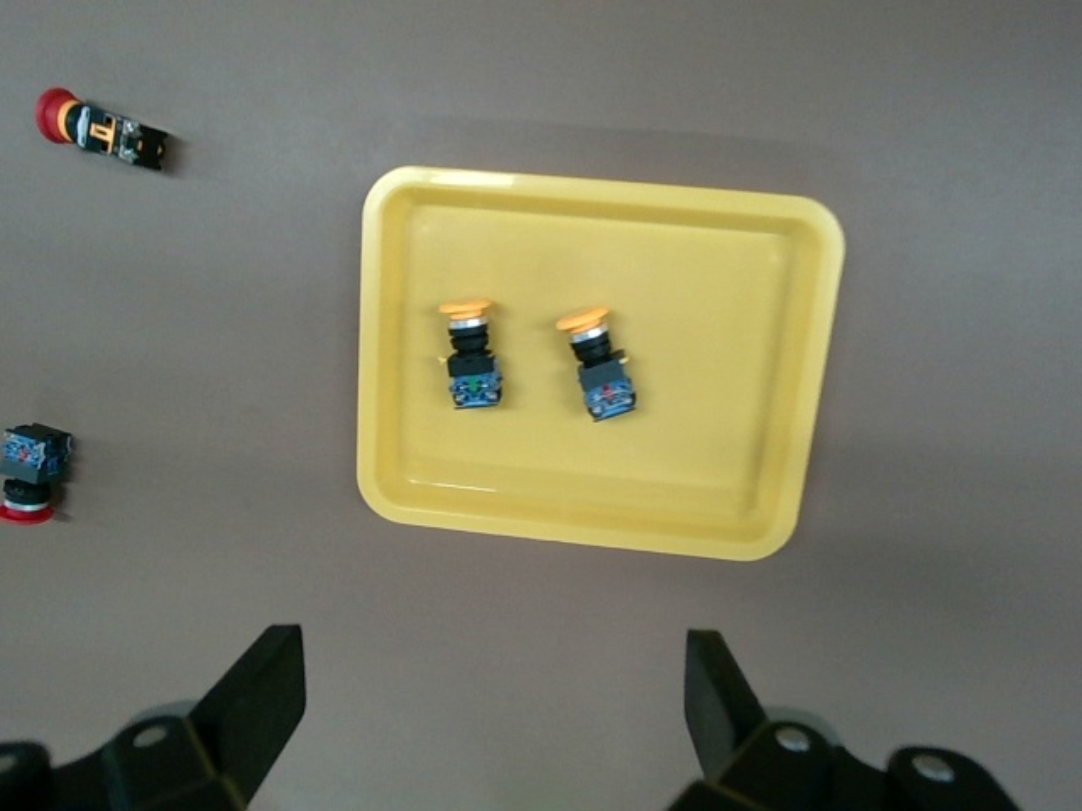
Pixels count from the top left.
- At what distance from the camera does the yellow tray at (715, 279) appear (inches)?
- 18.9 in
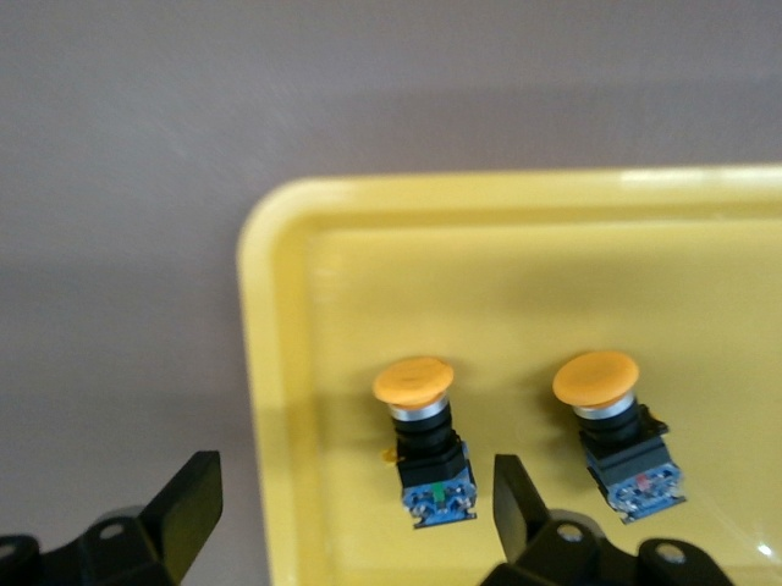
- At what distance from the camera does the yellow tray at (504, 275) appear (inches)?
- 9.2 in
